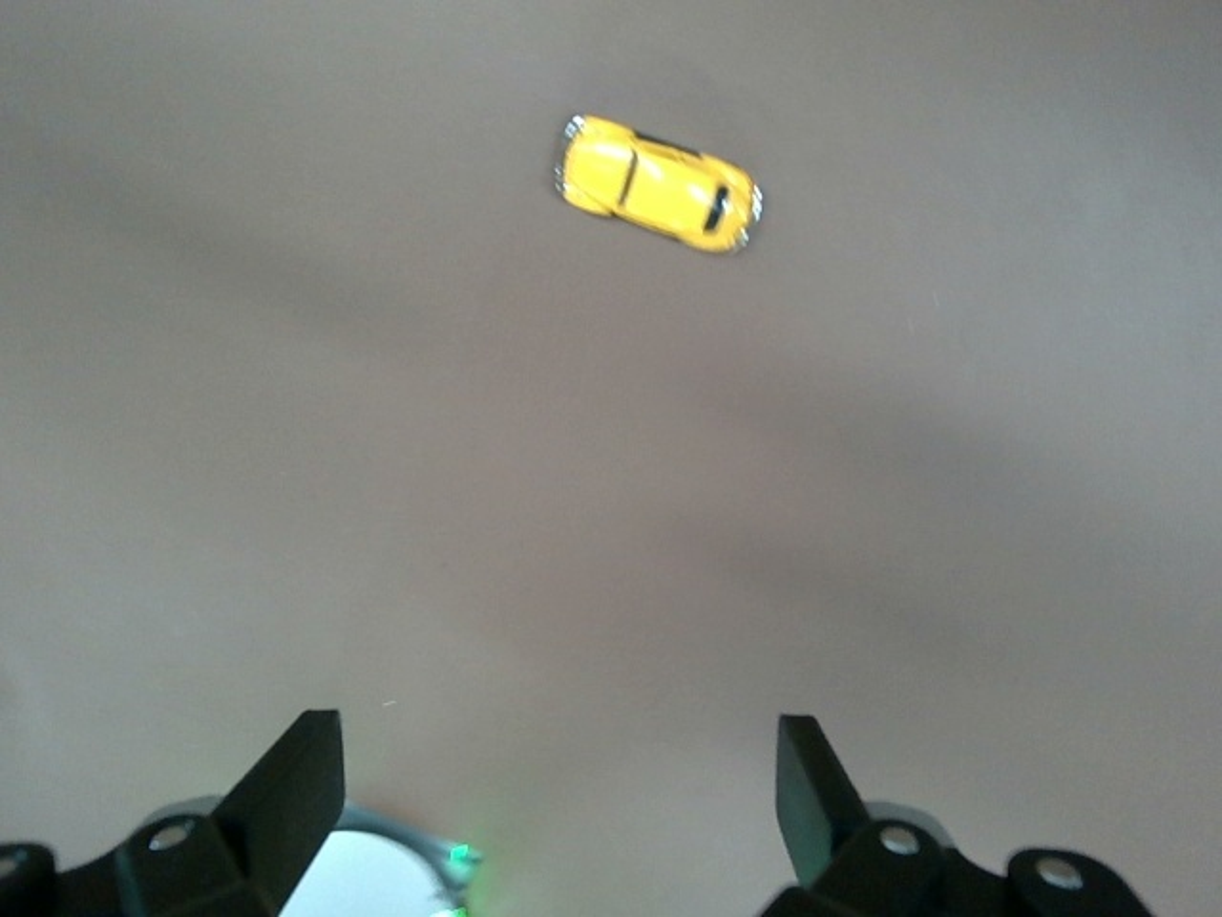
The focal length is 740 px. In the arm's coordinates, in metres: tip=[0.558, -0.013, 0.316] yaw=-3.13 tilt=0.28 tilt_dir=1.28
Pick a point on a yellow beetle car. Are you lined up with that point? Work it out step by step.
Yellow beetle car: at (680, 191)
Going straight down, the gripper lands at: (635, 364)
Offset right in the image ≈ 0.025 m
Offset up in the image ≈ 0.102 m
Image right, in the arm's axes = (cos(yaw), sin(yaw)) = (cos(-3.13), sin(-3.13)) = (-1.000, -0.012)
Image up, in the arm's axes = (-sin(yaw), cos(yaw)) = (0.012, -1.000)
Move = offset right × image right + offset up × image up = 0.025 × (-1.000, -0.012) + 0.102 × (0.012, -1.000) = (-0.024, -0.102) m
Goal = tip + move = (0.558, -0.013) + (-0.024, -0.102) = (0.534, -0.115) m
Length of the move = √((-0.024)² + (-0.102)²) = 0.105 m
Lined up (within 0.02 m)? 0.105 ≥ 0.02, so no
